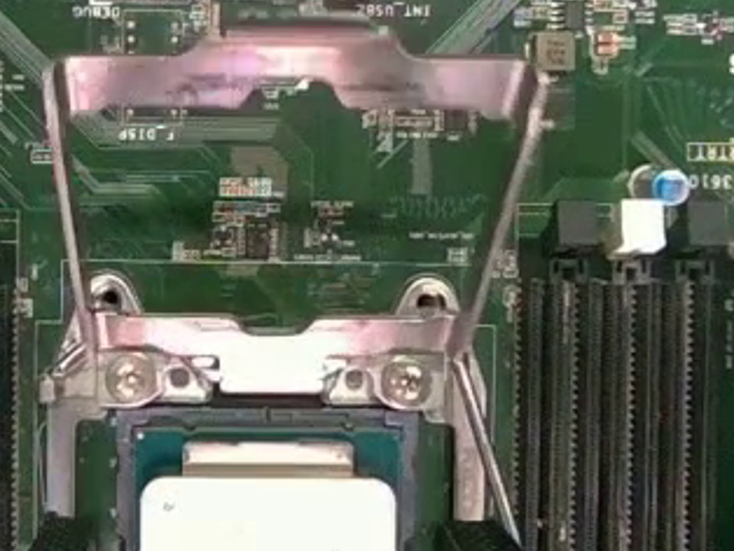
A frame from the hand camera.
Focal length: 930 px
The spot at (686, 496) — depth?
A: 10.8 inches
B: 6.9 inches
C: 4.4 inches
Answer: B
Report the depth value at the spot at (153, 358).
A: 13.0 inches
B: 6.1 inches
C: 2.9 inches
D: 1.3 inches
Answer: B
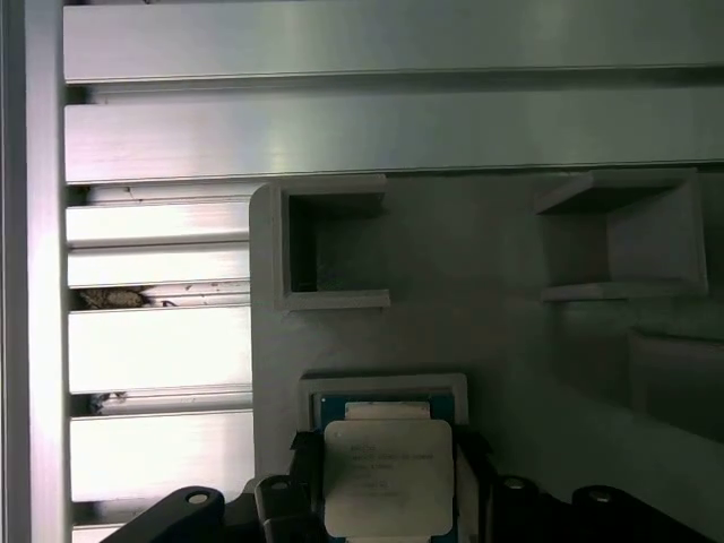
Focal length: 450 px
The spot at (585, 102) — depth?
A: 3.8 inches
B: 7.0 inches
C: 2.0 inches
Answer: B
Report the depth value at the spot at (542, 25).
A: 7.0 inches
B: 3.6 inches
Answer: A
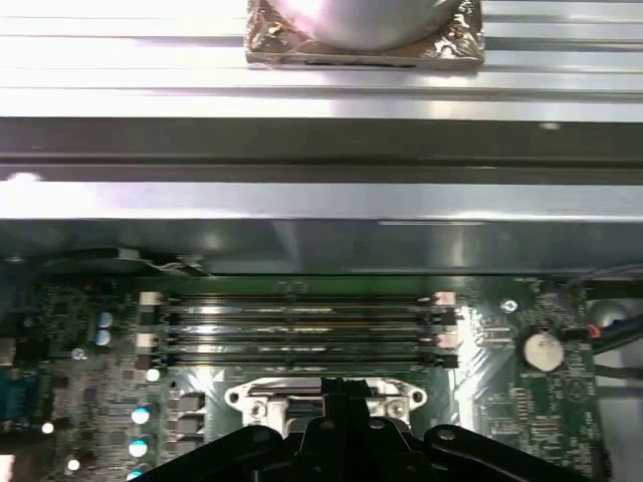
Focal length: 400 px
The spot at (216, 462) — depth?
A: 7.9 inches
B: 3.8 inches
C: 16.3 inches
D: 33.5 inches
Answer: B
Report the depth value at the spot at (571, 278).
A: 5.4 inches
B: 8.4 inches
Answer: B
